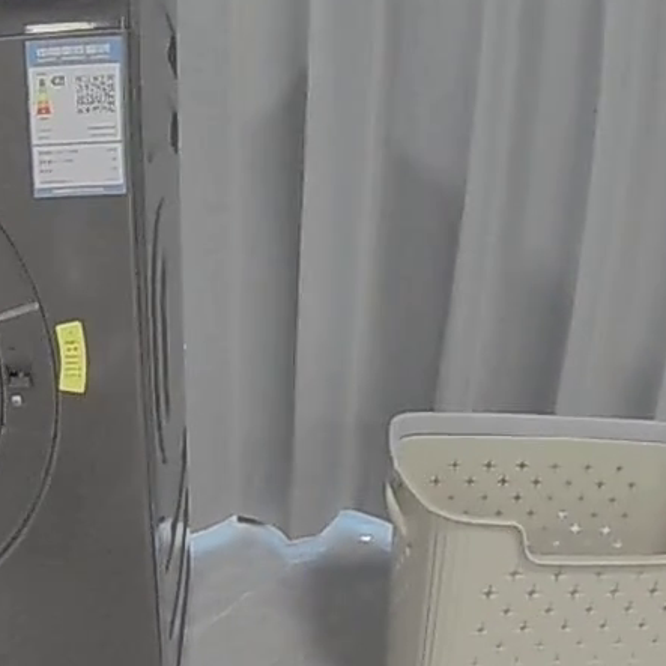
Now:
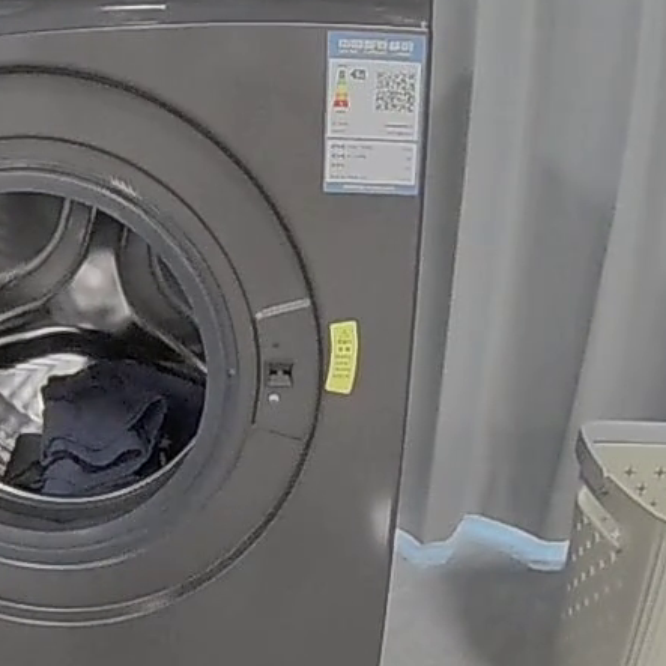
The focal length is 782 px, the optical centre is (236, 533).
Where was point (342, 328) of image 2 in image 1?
[68, 329]
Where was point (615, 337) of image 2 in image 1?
[478, 328]
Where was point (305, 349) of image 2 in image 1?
[39, 351]
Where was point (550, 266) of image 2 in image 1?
[408, 259]
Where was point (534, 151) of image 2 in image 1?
[384, 142]
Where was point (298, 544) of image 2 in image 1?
[59, 541]
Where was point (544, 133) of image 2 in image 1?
[395, 123]
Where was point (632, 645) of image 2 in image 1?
[425, 643]
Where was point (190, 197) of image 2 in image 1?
out of view
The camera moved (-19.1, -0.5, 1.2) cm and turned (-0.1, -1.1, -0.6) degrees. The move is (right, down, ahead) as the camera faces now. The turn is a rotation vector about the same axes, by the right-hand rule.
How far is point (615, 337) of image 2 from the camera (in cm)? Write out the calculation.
Match in image 1: (478, 328)
Lens distortion: too large to triangulate
Depth by eye ≈ 110.6 cm
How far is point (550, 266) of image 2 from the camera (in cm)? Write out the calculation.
Match in image 1: (408, 259)
Lens distortion: too large to triangulate
Depth by eye ≈ 108.4 cm
